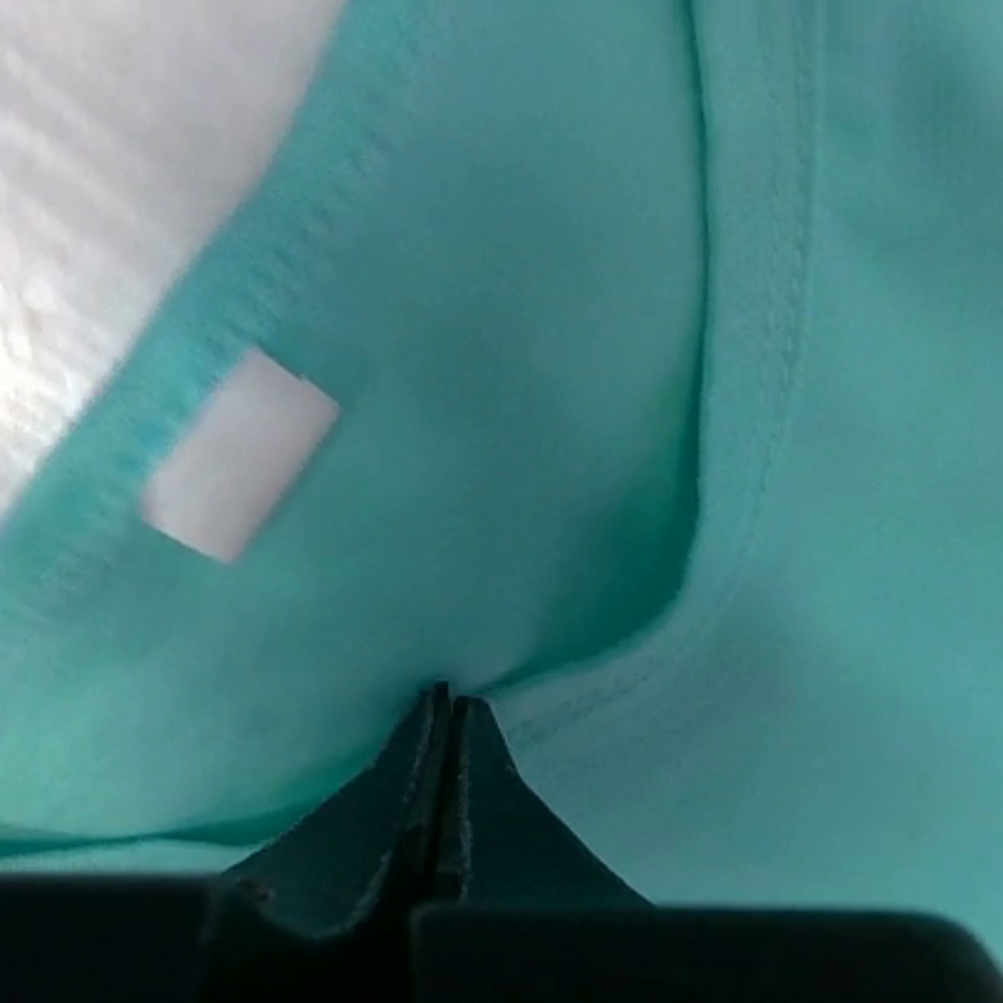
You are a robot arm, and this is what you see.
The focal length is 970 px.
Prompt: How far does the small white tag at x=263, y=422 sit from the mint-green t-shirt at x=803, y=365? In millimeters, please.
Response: approximately 75 millimeters

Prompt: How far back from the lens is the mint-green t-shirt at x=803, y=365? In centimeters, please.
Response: approximately 13.7 centimeters

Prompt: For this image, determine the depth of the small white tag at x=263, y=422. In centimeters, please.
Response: approximately 12.8 centimeters

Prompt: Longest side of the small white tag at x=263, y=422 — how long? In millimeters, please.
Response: approximately 28 millimeters

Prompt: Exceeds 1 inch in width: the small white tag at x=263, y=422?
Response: no

